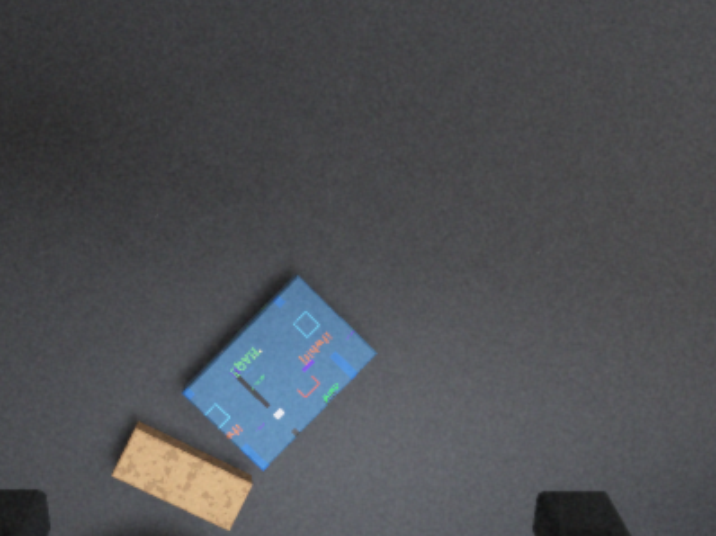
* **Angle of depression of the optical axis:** 80°
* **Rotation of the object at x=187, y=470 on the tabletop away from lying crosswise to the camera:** 27°
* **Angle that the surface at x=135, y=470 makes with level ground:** 0°
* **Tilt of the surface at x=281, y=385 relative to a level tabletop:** 0°
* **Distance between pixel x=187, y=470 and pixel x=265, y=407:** 4 cm
